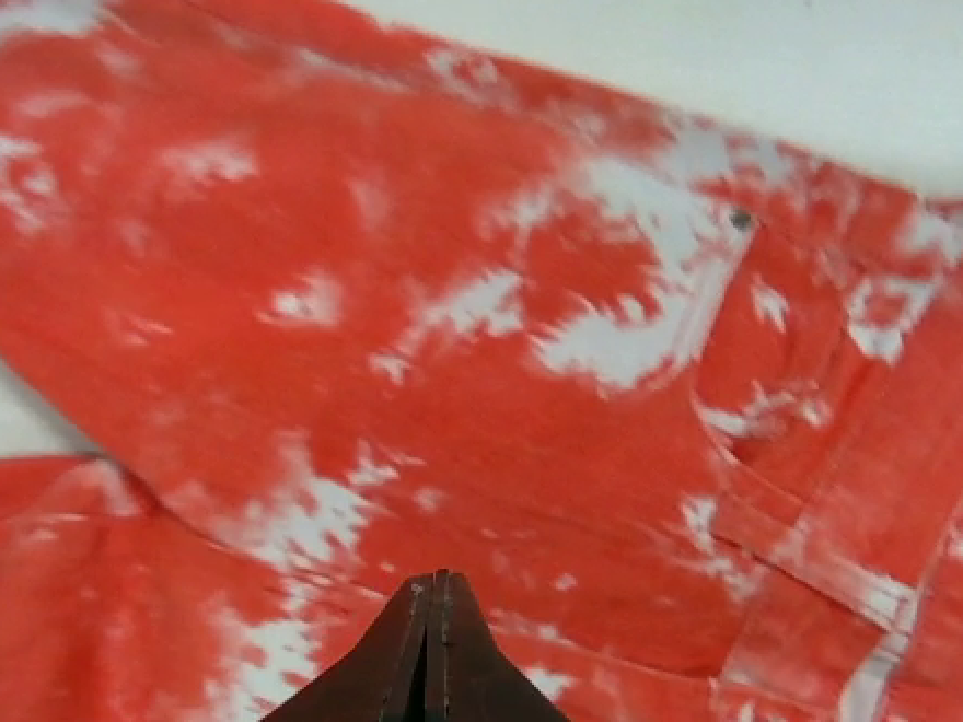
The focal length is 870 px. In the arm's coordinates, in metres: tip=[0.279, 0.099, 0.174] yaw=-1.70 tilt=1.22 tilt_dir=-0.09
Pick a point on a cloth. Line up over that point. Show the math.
Cloth: at (386, 300)
Going straight down, the gripper lands at: (494, 684)
Error right in the picture ≈ -0.036 m
Error up in the picture ≈ 0.138 m
Picture right, in the arm's axes = (cos(yaw), sin(yaw)) = (cos(-1.70), sin(-1.70)) = (-0.129, -0.992)
Picture up, in the arm's axes = (-sin(yaw), cos(yaw)) = (0.992, -0.129)
Move = error right × picture right + error up × picture up = -0.036 × (-0.129, -0.992) + 0.138 × (0.992, -0.129) = (0.142, 0.018) m
Target = tip + move = (0.279, 0.099) + (0.142, 0.018) = (0.421, 0.117) m
Length of the move = √(0.142² + 0.018²) = 0.143 m
Lined up already (within 0.02 m)? 0.143 ≥ 0.02, so no
